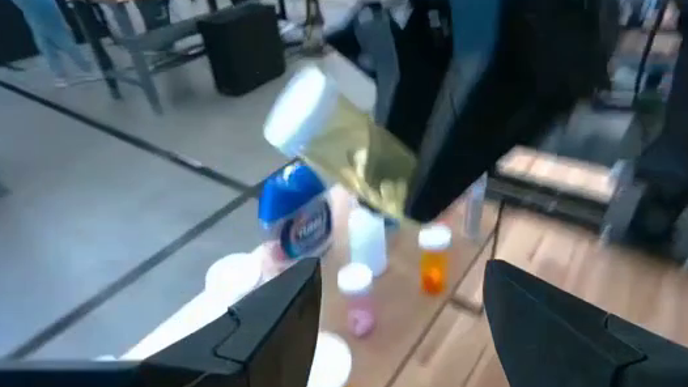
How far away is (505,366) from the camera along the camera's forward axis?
90 mm

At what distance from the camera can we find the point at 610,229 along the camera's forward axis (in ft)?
1.966

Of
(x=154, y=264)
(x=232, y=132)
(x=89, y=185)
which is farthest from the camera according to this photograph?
(x=232, y=132)

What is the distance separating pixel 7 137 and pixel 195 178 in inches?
65.90

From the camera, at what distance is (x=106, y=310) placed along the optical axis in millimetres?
1742

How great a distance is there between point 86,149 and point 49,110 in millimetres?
944

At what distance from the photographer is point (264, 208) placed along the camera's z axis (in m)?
0.377

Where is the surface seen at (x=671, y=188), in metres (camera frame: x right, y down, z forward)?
(0.439, -0.007, 0.535)

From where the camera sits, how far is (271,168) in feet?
8.342

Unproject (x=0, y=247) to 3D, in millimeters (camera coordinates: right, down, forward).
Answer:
(-1666, 266, 2147)

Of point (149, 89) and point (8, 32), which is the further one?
point (8, 32)

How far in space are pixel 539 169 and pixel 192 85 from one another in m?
3.482

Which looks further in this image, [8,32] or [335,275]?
[8,32]

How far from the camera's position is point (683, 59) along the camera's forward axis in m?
0.471

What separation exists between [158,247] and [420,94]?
6.821 feet

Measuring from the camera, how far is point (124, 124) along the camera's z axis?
3.208m

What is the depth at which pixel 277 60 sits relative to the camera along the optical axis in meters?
3.596

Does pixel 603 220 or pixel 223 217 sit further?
pixel 223 217

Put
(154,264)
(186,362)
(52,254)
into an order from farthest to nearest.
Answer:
(52,254) > (154,264) > (186,362)

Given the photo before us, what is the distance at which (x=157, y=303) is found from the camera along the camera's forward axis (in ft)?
5.738

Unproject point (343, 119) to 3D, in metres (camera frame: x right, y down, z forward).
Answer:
(0.000, -0.023, 0.136)

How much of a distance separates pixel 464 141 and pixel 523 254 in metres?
0.532

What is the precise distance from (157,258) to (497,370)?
182.5cm
